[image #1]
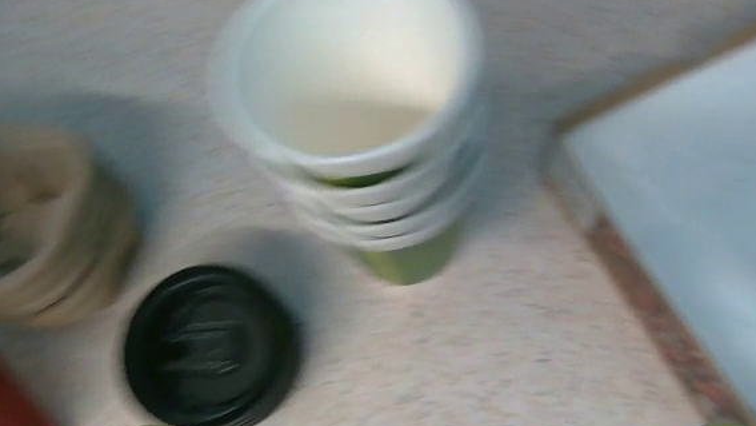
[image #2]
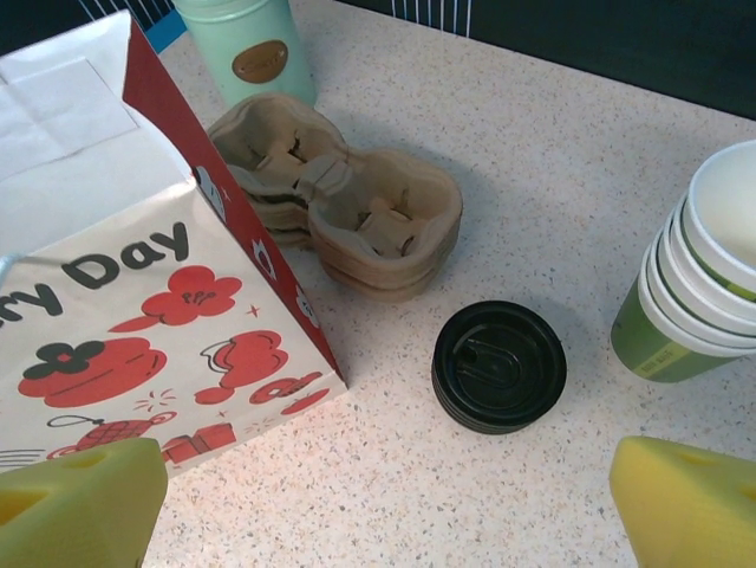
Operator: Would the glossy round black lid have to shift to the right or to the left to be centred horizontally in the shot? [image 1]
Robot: right
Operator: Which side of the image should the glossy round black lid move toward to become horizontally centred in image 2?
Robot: left
